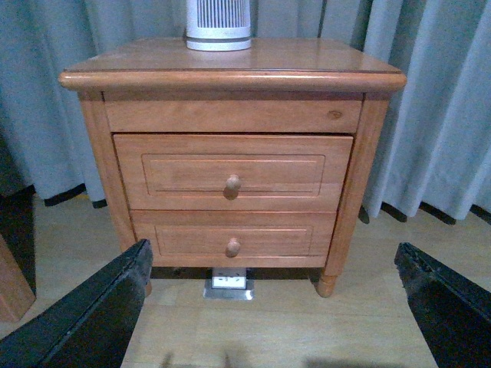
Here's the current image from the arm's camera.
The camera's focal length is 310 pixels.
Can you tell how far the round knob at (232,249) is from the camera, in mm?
576 millimeters, roughly.

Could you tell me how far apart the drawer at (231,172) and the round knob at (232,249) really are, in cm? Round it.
16 centimeters

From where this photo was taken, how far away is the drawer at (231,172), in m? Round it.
About 0.49 meters from the camera.

